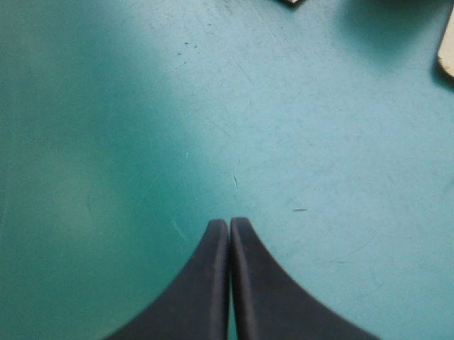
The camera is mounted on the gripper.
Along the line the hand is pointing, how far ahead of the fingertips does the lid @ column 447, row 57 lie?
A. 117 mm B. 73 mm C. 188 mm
C. 188 mm

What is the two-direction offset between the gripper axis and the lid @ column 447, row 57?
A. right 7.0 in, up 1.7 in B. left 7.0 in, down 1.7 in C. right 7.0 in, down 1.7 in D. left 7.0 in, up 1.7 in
A. right 7.0 in, up 1.7 in

